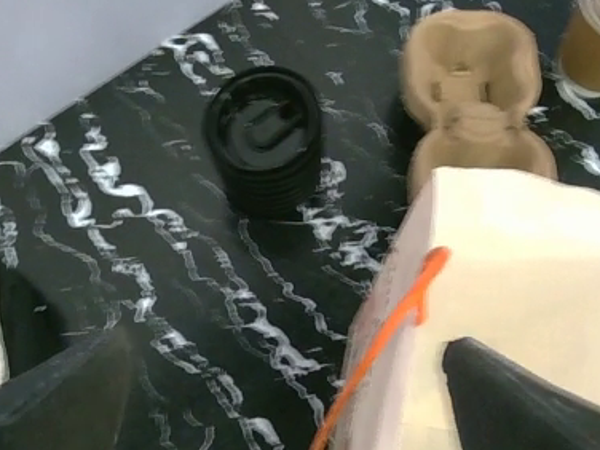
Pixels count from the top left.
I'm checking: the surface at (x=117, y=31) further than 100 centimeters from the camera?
Nope.
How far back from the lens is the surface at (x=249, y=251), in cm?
~52.6 centimeters.
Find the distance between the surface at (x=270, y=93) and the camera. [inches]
~19.1 inches.
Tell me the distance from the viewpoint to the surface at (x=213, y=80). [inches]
~23.2 inches.
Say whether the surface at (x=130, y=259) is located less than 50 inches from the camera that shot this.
Yep.
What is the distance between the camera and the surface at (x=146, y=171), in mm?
~553 millimeters.
